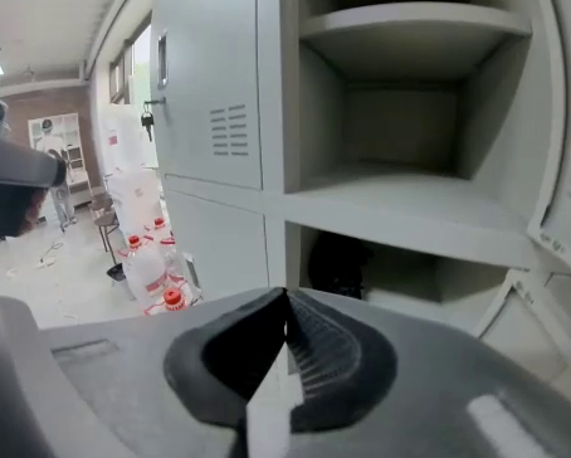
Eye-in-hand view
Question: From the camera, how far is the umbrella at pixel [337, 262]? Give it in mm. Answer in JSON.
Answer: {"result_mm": 370}

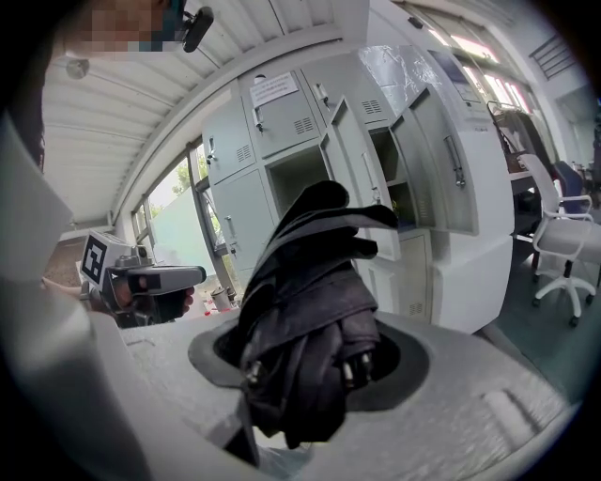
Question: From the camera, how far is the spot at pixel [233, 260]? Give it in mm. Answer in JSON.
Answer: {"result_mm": 686}

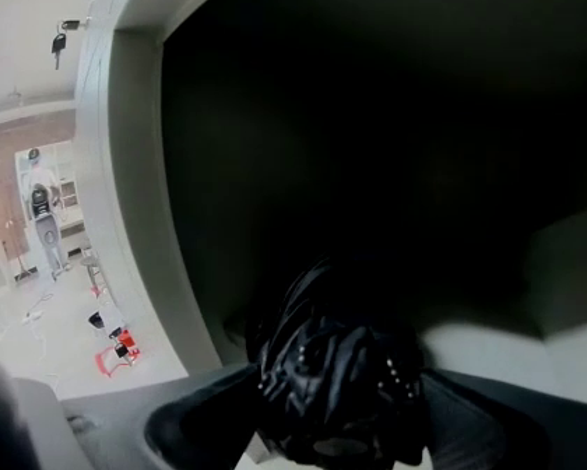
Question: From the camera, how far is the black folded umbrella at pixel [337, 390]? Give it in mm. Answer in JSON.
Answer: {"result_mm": 64}

